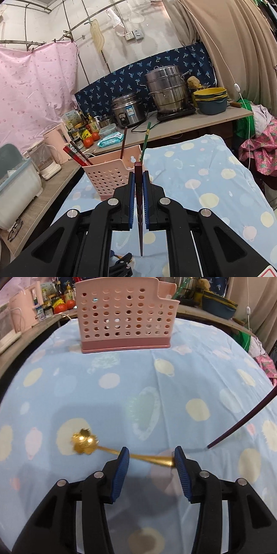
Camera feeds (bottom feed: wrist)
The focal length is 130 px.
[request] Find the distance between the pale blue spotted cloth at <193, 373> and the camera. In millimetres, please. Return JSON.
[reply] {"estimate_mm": 195}
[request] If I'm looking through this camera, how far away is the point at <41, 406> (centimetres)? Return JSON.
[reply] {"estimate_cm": 15.6}
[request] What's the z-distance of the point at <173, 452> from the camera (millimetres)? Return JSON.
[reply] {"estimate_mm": 128}
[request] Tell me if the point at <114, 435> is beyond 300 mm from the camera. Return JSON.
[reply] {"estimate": false}
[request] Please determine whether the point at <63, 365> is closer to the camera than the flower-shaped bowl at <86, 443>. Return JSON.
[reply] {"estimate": false}
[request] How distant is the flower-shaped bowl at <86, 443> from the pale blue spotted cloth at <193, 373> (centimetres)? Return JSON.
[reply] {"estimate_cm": 18.8}
